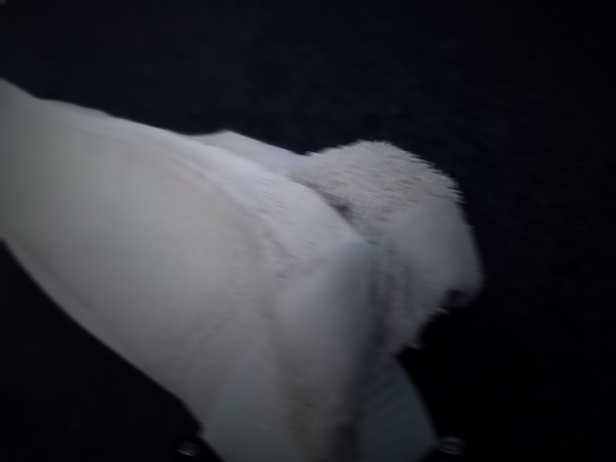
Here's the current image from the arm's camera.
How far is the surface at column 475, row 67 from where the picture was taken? around 196mm
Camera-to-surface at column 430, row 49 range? around 208mm
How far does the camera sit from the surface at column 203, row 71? around 260mm
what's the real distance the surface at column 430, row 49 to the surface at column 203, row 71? around 119mm
